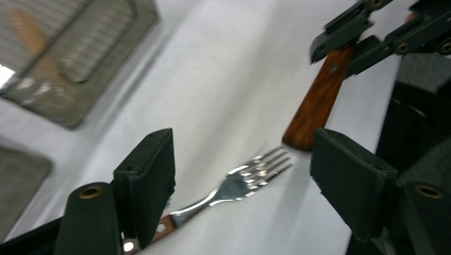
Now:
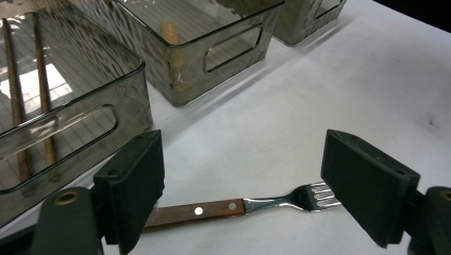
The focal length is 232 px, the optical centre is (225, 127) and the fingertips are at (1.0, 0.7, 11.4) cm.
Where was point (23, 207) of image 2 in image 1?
out of view
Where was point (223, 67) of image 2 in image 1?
[106, 61]
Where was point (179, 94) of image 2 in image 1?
[67, 114]
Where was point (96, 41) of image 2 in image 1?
out of view
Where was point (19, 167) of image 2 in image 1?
out of view
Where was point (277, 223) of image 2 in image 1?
[212, 222]
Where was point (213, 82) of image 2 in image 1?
[101, 84]
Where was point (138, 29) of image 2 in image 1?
out of view
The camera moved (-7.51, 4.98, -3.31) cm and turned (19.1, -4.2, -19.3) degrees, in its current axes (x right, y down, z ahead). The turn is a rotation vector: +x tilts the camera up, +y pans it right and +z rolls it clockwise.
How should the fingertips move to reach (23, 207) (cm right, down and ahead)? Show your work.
Match in image 1: out of view, so can't triangulate
Estimated depth ≈ 16.4 cm
Right of the camera = (x - centre x) · depth / focal length = (23 - 225) · 16.4 / 232 = -14.3 cm
Down from the camera = (y - centre y) · depth / focal length = (207 - 127) · 16.4 / 232 = 5.7 cm
Offset = (right, down, depth) - fingertips = (-14.3, 5.7, 16.4) - (1.0, 0.7, 11.4) = (-15.3, 5.0, 5.0) cm
Would closing now pinch that exact spot? no
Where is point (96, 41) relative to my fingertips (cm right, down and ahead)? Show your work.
Match in image 1: out of view, so can't triangulate
Estimated depth ≈ 20.8 cm
Right of the camera ≈ -11.7 cm
Down from the camera ≈ -7.8 cm
Offset = (right, down, depth) - fingertips = (-11.7, -7.8, 20.8) - (1.0, 0.7, 11.4) = (-12.7, -8.5, 9.4) cm
Would closing now pinch that exact spot? no
